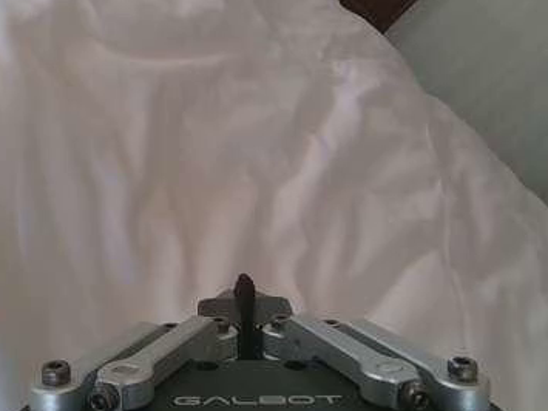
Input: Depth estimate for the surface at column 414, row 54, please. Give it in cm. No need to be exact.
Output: Relative to the camera, the surface at column 414, row 54 sits at a depth of 337 centimetres.
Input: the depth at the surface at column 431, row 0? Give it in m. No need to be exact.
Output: The surface at column 431, row 0 is at a depth of 3.24 metres.
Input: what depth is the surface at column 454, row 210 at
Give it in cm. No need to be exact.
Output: Along the camera's viewing axis, the surface at column 454, row 210 is 83 centimetres out.
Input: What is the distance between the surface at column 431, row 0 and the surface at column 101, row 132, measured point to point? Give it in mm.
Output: Going straight from the surface at column 431, row 0 to the surface at column 101, row 132 covers 3201 millimetres.
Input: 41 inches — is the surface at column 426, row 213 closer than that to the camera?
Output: Yes
